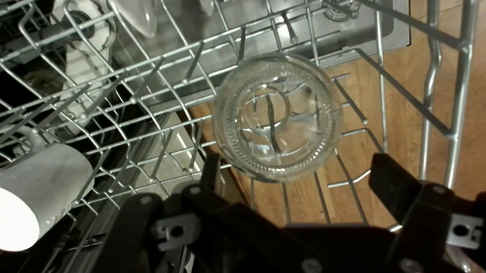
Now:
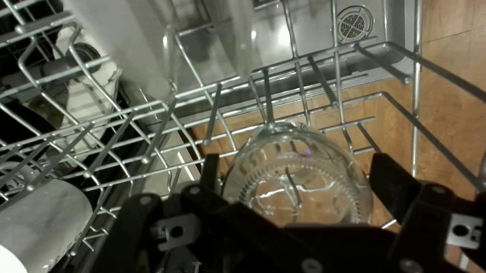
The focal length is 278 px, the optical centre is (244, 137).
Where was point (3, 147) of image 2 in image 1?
[9, 110]
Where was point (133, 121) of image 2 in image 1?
[125, 82]
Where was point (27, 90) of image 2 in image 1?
[27, 52]
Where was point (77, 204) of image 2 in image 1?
[79, 166]
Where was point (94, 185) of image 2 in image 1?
[94, 148]
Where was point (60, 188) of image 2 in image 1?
[62, 151]
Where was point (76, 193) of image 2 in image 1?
[77, 156]
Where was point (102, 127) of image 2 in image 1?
[98, 89]
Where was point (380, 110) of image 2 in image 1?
[375, 88]
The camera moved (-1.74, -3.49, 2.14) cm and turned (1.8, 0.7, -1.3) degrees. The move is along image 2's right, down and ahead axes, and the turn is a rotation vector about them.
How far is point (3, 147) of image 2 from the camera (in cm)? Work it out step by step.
In image 1: (9, 110)
Lens distortion: small
With the camera's turn undone = (9, 110) rotated by (-1.8, -0.7, 1.3) degrees = (4, 113)
Shift in y = 113 - 147 = -34 px
Pixels from centre = 113 - 137 = -24 px
Depth = (focal length × move down - pixels from centre × move ahead) / shift = (278 × (-3.49) - (-24) × 2.14) / (-34) = (-970.22 - (-51.36)) / (-34) = -918.86 / (-34) = 27.0 cm
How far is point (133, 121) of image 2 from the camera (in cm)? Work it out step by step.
In image 1: (125, 82)
Lens distortion: small
With the camera's turn undone = (125, 82) rotated by (-1.8, -0.7, 1.3) degrees = (123, 88)
Shift in y = 88 - 121 = -33 px
Pixels from centre = 88 - 137 = -49 px
Depth = (focal length × move down - pixels from centre × move ahead) / shift = (278 × (-3.49) - (-49) × 2.14) / (-33) = (-970.22 - (-104.86)) / (-33) = -865.36 / (-33) = 26.2 cm
